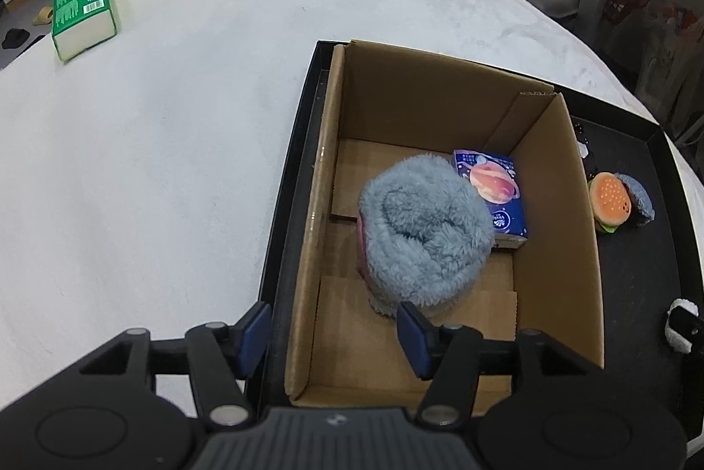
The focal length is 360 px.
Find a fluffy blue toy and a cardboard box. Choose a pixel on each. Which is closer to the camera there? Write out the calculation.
Fluffy blue toy: at (424, 222), depth ≈ 18.7 cm
Cardboard box: at (389, 106), depth ≈ 24.1 cm
Comparison: 18.7 < 24.1
Answer: fluffy blue toy
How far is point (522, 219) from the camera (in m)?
0.229
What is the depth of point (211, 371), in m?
0.075
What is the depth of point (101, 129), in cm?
31.1
